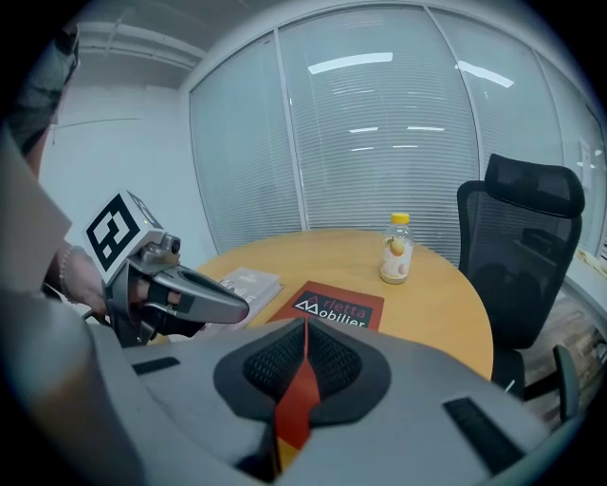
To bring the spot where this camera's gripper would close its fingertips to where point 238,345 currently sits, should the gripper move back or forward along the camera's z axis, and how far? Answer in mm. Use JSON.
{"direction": "back", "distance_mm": 49}

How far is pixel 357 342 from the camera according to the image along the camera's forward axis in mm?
62

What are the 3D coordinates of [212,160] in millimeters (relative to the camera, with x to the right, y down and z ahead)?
(-789, -703, 983)

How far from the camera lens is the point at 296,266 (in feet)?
1.564

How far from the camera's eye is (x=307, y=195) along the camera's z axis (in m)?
0.873

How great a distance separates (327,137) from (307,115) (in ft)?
0.625

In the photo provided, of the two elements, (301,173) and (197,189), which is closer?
(301,173)

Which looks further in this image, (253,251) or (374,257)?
(253,251)

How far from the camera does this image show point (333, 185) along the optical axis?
2.612 ft

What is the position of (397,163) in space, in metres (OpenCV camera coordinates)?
(0.482, -0.425, 0.623)

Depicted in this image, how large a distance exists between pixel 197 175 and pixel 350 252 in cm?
148.3

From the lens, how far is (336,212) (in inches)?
33.41

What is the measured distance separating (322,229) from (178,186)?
137.7 cm

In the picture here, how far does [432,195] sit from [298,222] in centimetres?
82.9

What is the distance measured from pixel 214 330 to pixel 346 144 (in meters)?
0.932

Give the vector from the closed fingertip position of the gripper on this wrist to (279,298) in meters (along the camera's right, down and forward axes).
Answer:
(-0.059, 0.078, 0.224)

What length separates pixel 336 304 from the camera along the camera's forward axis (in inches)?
9.58

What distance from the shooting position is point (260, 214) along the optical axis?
3.403 feet

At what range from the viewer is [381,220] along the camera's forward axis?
0.764 metres

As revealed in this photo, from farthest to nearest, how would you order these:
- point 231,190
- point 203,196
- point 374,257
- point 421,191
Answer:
point 203,196, point 231,190, point 421,191, point 374,257

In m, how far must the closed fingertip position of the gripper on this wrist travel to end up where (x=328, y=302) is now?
0.161

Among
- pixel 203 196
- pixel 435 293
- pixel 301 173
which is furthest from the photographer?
pixel 203 196

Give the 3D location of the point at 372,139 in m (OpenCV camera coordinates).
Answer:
(0.349, -0.559, 0.622)

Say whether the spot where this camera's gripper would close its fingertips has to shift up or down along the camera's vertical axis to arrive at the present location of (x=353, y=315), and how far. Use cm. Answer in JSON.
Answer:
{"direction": "down", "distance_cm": 6.3}

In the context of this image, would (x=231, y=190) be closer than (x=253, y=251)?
No

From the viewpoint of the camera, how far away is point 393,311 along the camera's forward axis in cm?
24.2

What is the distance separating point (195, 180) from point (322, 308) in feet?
5.126
